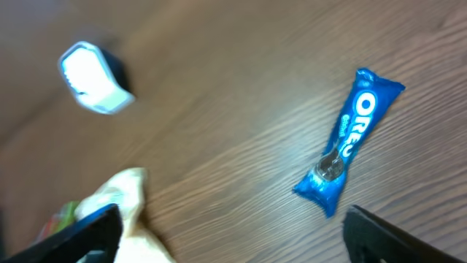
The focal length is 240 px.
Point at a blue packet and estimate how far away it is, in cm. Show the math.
Position in the image: (375, 91)
Opposite edges: (313, 200), (381, 78)
Apparent span = √((381 - 313)² + (200 - 78)²) = 140 px
Physical span ≈ 17.8 cm
Depth = focal length · physical span / apparent span = 240 · 17.8 / 140 = 30.5 cm
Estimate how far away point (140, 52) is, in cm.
52.6
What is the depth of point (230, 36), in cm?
43.5
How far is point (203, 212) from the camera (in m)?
0.401
